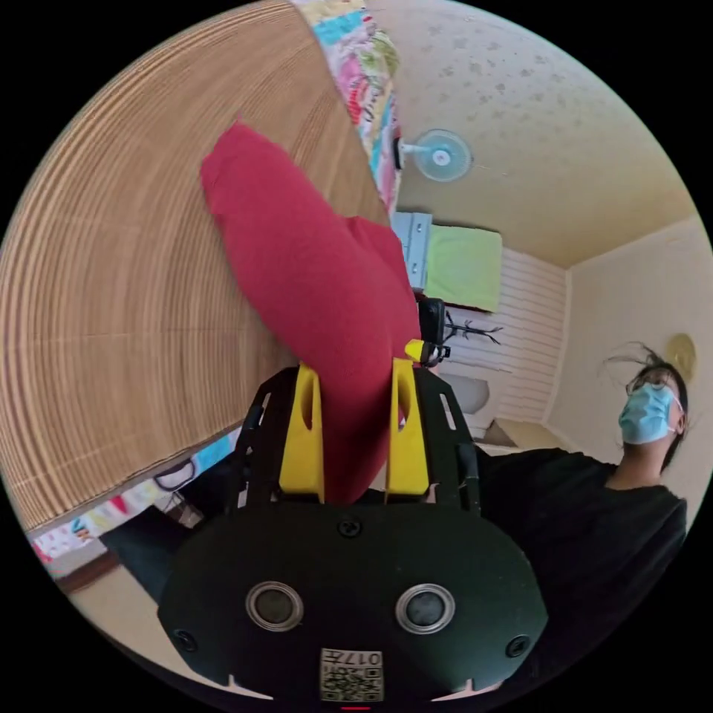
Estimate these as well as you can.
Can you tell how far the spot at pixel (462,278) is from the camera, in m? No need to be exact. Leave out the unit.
2.18
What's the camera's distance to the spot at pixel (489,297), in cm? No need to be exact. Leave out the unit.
215
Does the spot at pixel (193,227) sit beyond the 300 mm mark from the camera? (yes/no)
no
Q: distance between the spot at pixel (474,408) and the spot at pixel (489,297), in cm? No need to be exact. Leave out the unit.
148
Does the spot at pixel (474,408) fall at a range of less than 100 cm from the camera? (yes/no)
no
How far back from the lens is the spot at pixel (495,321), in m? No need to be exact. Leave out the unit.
2.49
